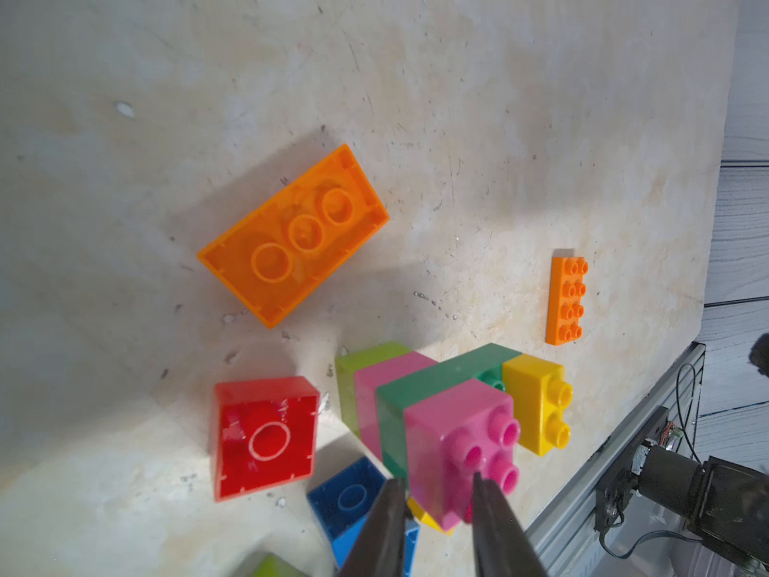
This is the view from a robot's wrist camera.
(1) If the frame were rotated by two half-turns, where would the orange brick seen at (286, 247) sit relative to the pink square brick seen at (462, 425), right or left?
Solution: left
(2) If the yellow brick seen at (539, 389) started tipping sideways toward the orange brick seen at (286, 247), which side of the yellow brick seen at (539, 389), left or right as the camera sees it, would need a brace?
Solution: left
